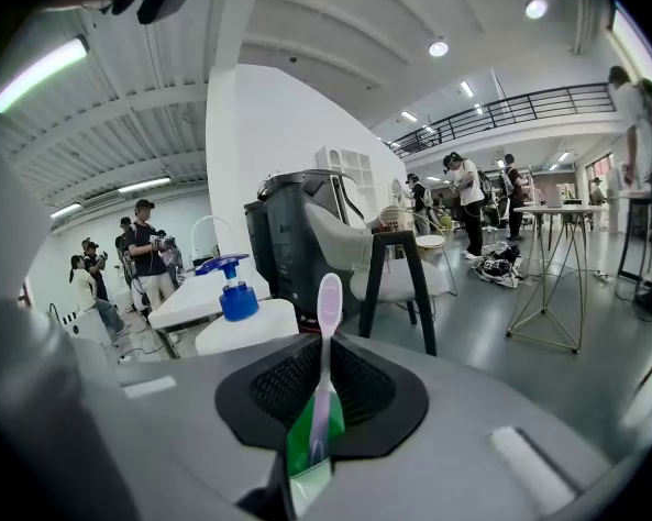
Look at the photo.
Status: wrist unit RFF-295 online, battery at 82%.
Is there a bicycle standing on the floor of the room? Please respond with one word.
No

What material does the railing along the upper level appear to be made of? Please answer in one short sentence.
The railing appears to be made of metal.

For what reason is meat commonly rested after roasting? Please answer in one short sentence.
Resting allows the juices to redistribute, so that less liquid is lost when the meat is carved.

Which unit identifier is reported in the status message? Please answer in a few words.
RFF-295

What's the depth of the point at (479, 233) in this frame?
Around 1.66 m.

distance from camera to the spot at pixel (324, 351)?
The camera is 0.10 m from the spot at pixel (324, 351).

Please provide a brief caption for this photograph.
Gripper view of a busy white studio

